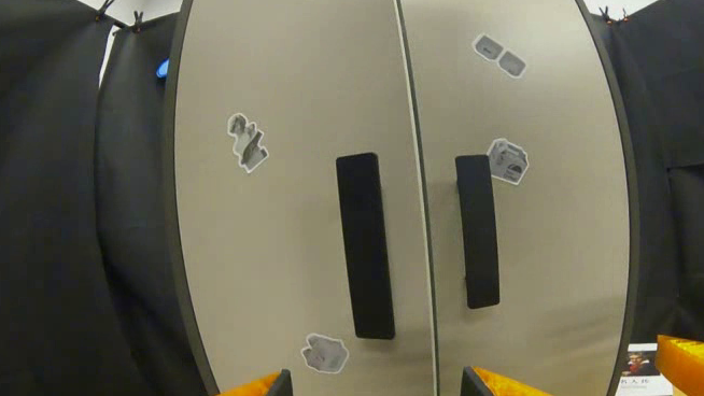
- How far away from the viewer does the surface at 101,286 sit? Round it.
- 66 cm, roughly.
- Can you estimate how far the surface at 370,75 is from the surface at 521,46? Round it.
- Looks like 15 cm.
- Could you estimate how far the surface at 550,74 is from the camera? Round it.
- It's about 27 cm away.
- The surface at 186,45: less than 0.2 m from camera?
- No.
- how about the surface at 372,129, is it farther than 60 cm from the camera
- No.
